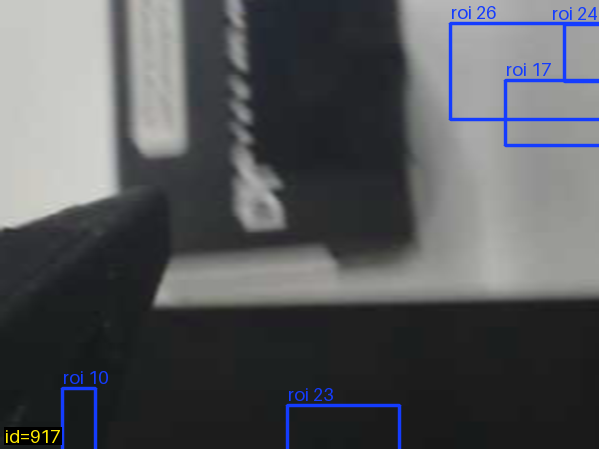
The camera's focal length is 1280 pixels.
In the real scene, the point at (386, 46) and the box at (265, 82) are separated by 0.021 m, point to point.
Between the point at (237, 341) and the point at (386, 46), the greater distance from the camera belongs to the point at (237, 341).
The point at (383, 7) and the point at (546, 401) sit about 0.093 m from each other.
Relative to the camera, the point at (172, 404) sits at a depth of 0.258 m.
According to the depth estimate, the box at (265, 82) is 0.208 m from the camera.
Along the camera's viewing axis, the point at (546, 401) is 0.256 m out.
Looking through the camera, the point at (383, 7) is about 0.209 m away.
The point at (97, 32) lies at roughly 0.270 m from the camera.
